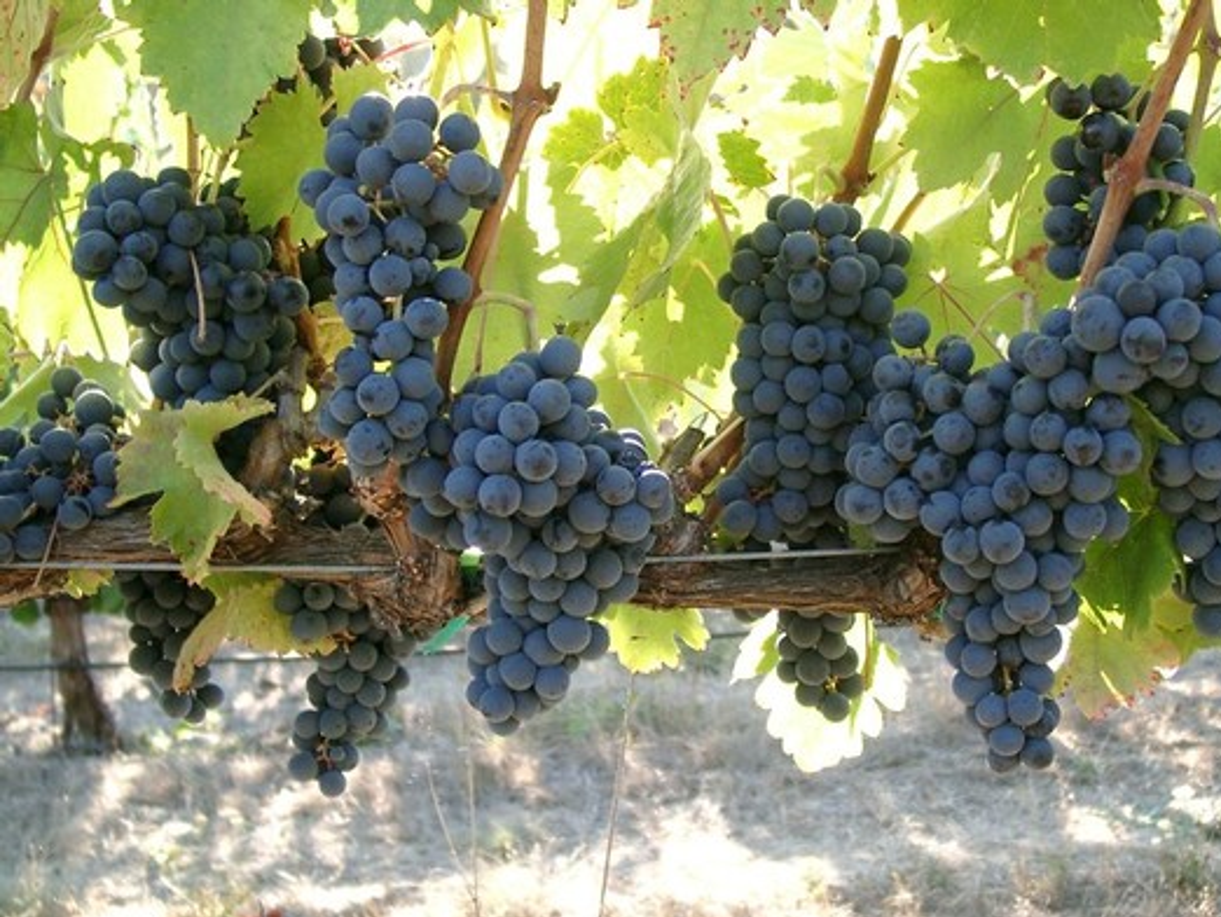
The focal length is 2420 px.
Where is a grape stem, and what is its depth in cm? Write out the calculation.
Pixel: (868, 125)
Edges: (847, 202), (894, 36)
Apparent size = √((894 - 847)² + (202 - 36)²) = 173 px
Real size ≈ 8.2 cm
Distance from the camera = focal length × real size / apparent size = 2420 × 8.2 / 173 = 114.7 cm
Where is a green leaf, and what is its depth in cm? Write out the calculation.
Pixel: (190, 478)
Edges: (188, 403), (192, 578)
Apparent size = √((192 - 188)² + (578 - 403)²) = 175 px
Real size ≈ 7.5 cm
Distance from the camera = focal length × real size / apparent size = 2420 × 7.5 / 175 = 103.7 cm
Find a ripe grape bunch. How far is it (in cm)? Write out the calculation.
Pixel: (992, 508)
Edges: (964, 340), (1030, 766)
Apparent size = √((1030 - 964)² + (766 - 340)²) = 431 px
Real size ≈ 16.8 cm
Distance from the camera = focal length × real size / apparent size = 2420 × 16.8 / 431 = 94.3 cm
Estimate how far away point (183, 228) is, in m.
1.050
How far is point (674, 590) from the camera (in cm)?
106.7
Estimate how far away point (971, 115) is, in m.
1.097
